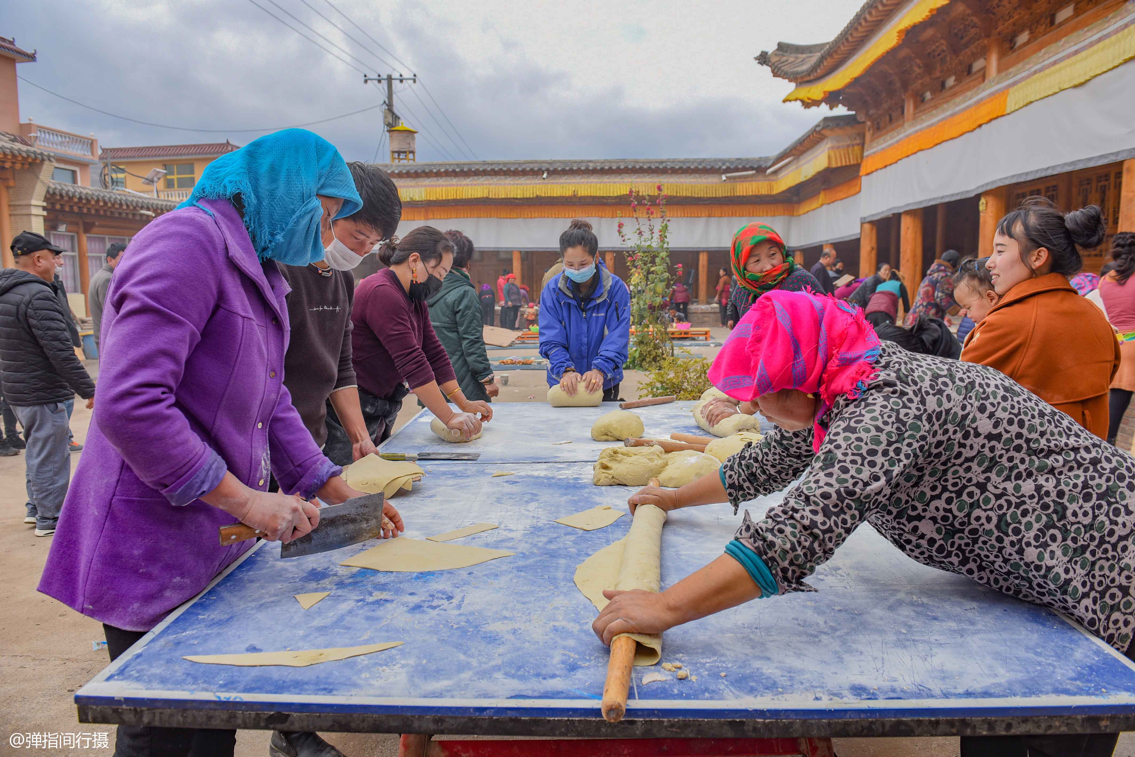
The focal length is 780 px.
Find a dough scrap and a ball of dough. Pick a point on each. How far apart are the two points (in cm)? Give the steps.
Dough scrap: at (291, 655), depth ≈ 137.8 cm
Ball of dough: at (629, 465), depth ≈ 232.5 cm
Gap across the image ≈ 71.2 cm
Depth gap = 232.5 - 137.8 = 94.7 cm
Distance = √(gap across the image² + depth gap²) = √(71.2² + 94.7²) = 118.5 cm
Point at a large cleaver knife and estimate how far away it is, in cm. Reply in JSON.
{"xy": [329, 527], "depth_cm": 179.3}
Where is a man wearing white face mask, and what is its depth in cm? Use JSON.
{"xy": [331, 321], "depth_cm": 236.1}
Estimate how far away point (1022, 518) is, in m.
1.463
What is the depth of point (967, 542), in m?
1.520
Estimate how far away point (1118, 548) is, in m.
1.443
